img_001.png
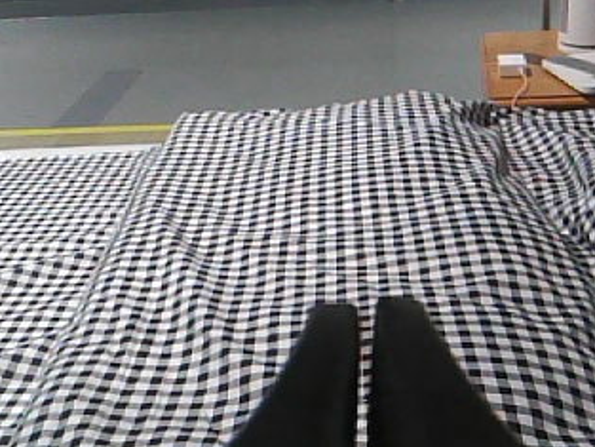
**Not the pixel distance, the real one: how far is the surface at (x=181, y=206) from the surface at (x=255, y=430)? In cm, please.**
109.4

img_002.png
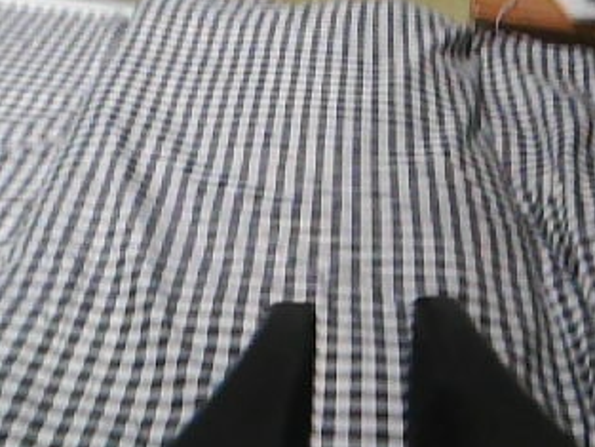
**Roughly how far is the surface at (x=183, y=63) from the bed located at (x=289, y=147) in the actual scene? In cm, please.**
24.7

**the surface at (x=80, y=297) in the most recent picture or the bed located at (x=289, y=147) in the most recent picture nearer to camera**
surface at (x=80, y=297) in the most recent picture

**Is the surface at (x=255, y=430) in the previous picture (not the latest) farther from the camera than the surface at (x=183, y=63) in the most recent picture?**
No

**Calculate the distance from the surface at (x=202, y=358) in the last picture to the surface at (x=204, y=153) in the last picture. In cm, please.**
31.8

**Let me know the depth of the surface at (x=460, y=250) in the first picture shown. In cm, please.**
96.8

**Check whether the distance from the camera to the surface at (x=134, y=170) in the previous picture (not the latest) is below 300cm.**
Yes

